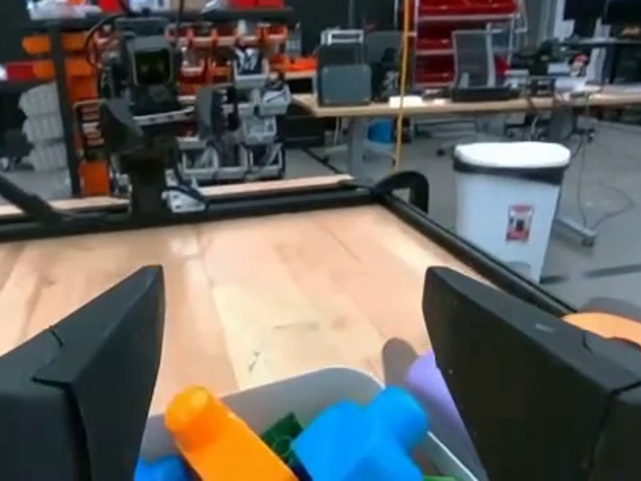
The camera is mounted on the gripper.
Prompt: Is the target, the small blue plastic block at pixel x=352, y=447, left or right of where the fingers are?
Response: Right

Prompt: Approach-axis distance from fingertips to the small blue plastic block at pixel x=352, y=447, please. Round it.
Response: Around 0.07 meters

Prompt: wrist cam: the small blue plastic block at pixel x=352, y=447 above or below the jaws' center line, how far
Round it.
Response: 0.12 meters down

